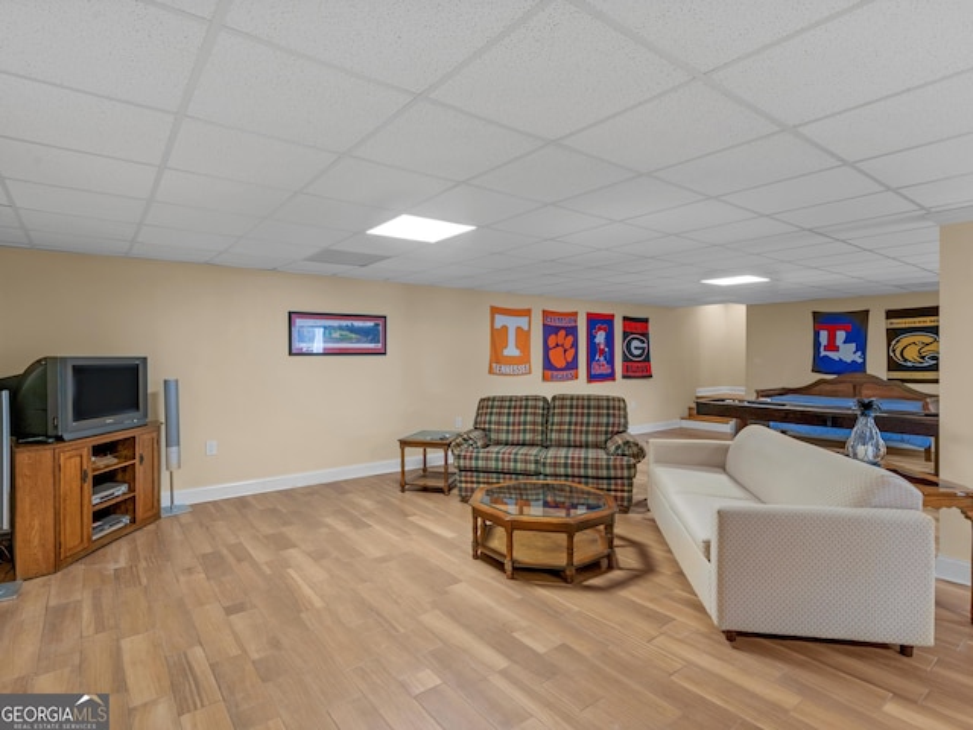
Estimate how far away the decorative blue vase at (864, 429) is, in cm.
302.5
